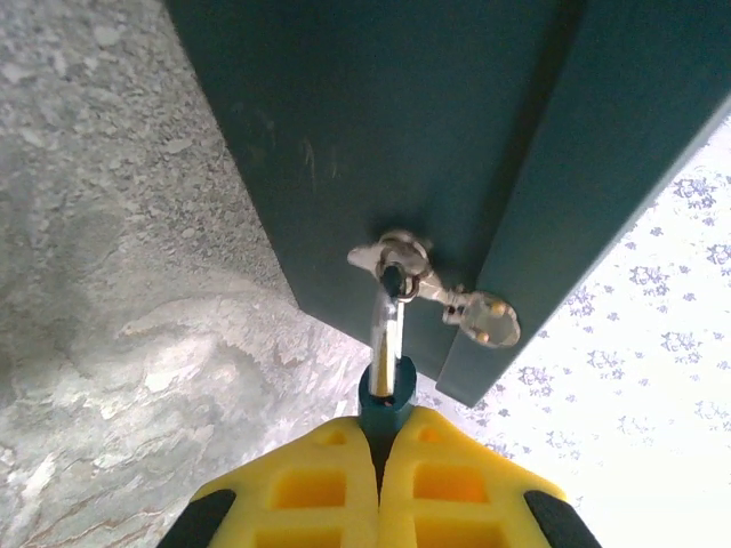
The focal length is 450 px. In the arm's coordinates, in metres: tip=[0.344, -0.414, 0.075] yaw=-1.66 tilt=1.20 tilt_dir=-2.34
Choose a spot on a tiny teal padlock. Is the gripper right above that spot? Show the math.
Tiny teal padlock: at (384, 403)
Spot straight below the gripper: (167, 330)
Offset right in the image: about 0.006 m
Offset up in the image: about 0.014 m (measured parallel to the ground, though from here the point appears below the landing spot)
Image right, in the arm's axes = (cos(yaw), sin(yaw)) = (cos(-1.66), sin(-1.66)) = (-0.089, -0.996)
Image up, in the arm's axes = (-sin(yaw), cos(yaw)) = (0.996, -0.089)
Move = offset right * image right + offset up * image up = 0.006 * (-0.089, -0.996) + 0.014 * (0.996, -0.089) = (0.013, -0.007) m
Target = tip + move = (0.344, -0.414) + (0.013, -0.007) = (0.357, -0.421) m
Length of the move = sqrt(0.013^2 + (-0.007)^2) = 0.015 m
Lined up (within 0.02 m)? 0.015 < 0.02, so yes
